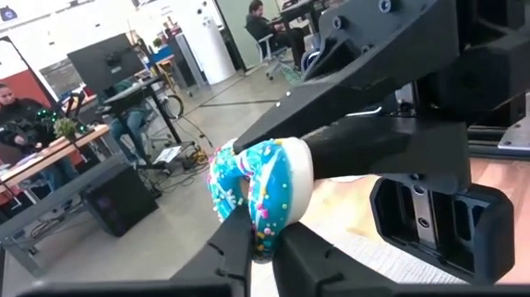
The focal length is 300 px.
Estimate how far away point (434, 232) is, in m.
0.162
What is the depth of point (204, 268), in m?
0.063
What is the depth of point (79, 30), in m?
3.847
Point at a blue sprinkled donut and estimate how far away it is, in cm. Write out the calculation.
Pixel: (274, 164)
Edges: (259, 143), (263, 261)
Size in the image = sqrt((263 - 259)^2 + (261 - 143)^2) = 118 px
Physical size: about 3.7 cm
Depth = focal length * physical size / size in the image = 300 * 3.7 / 118 = 9.4 cm
